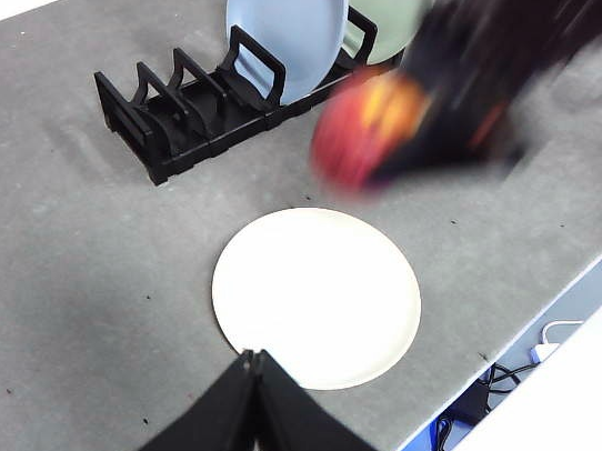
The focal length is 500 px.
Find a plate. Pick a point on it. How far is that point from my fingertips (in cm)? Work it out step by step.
Where the fingertips would meet: pixel (258, 385), depth: about 12.3 cm
Plate: pixel (318, 297), depth: about 50.2 cm
Forward = object depth - fingertip depth = 50.2 - 12.3 = 37.9 cm
Right of the fingertips: about 6.2 cm
Down from the fingertips: about 0.4 cm
Total distance = sqrt(forward^2 + right^2 + down^2) = sqrt(37.9^2 + 6.2^2 + 0.4^2) = 38.4 cm
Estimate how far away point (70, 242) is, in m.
0.54
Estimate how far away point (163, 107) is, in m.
0.62
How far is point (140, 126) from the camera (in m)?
0.52
